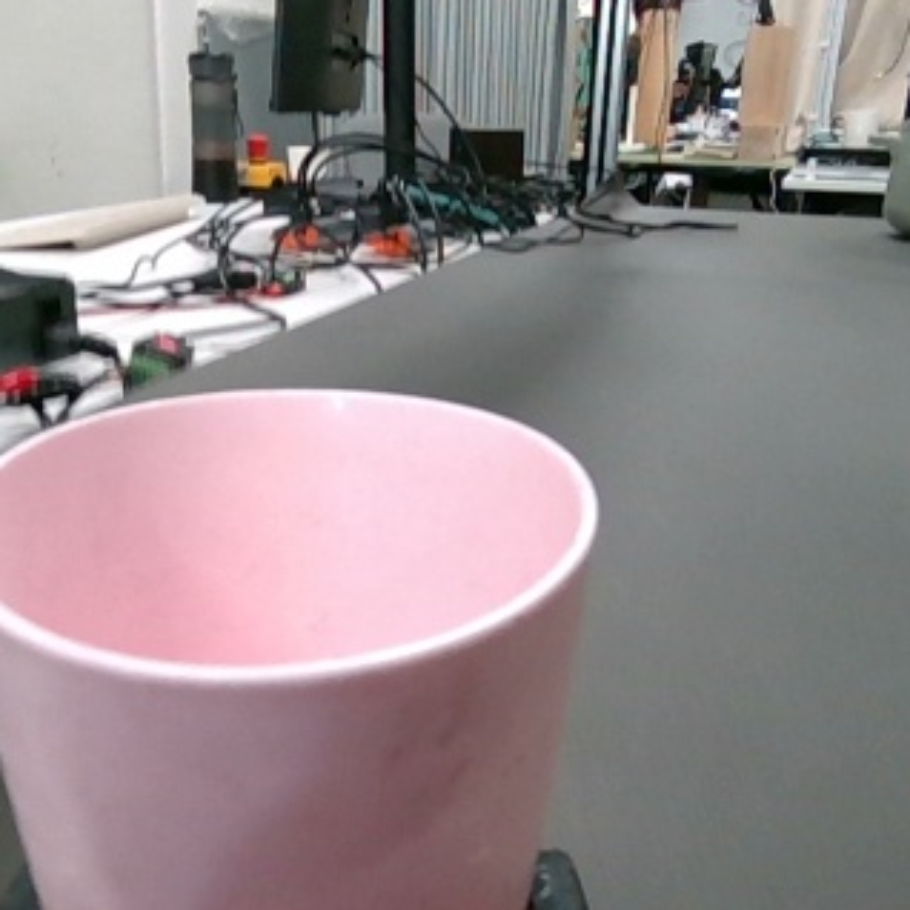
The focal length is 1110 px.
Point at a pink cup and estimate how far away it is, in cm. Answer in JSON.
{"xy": [270, 622], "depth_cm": 15.8}
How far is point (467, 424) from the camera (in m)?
0.15
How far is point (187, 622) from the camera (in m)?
0.15
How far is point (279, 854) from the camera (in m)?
0.10
